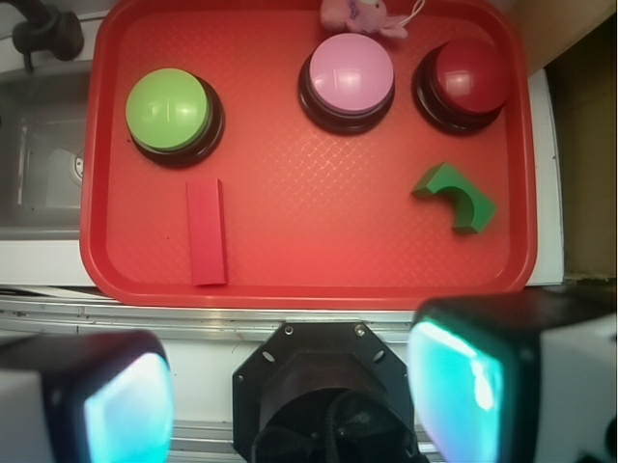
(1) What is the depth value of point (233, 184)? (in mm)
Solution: 306 mm.
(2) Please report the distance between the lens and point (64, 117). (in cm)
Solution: 31.8 cm.
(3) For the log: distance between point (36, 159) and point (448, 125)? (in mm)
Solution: 424 mm.
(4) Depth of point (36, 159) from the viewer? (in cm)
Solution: 31.6 cm.
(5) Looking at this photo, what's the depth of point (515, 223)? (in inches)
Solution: 11.8 in.
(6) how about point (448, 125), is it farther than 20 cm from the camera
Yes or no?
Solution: Yes.
